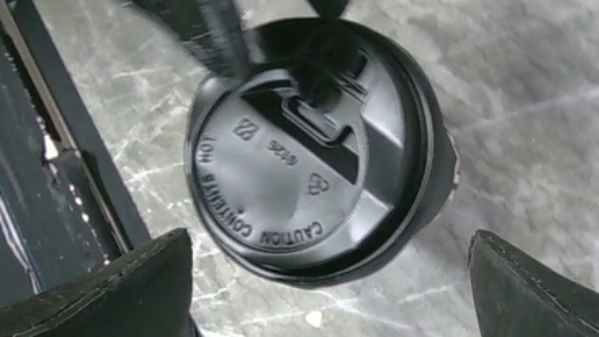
Input: Would you mind estimating how wide the lid near 307,165 is (m)? Number only.
Output: 0.078
